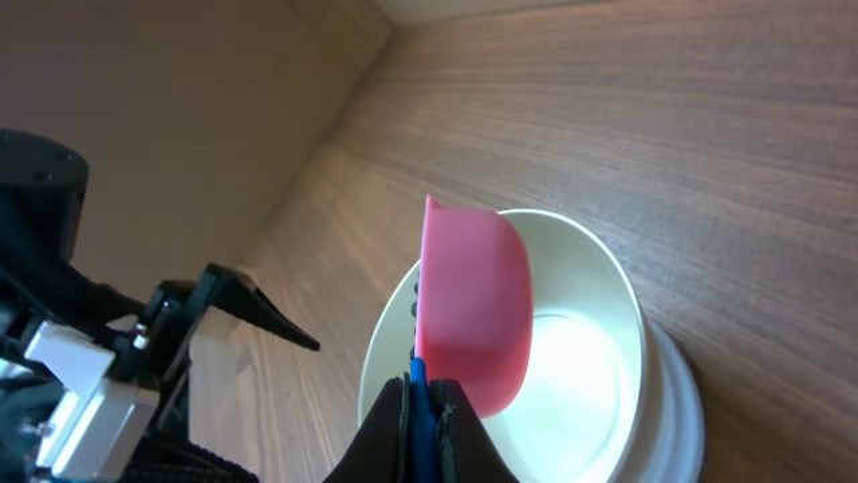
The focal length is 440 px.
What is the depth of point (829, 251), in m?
0.214
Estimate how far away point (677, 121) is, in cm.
30.9
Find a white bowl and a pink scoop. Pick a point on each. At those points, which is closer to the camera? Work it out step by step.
White bowl: pixel (565, 430), depth ≈ 23.2 cm
Pink scoop: pixel (475, 297), depth ≈ 12.7 cm
Compare the depths: 12.7 < 23.2
Closer to the camera: pink scoop
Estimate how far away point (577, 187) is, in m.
0.348
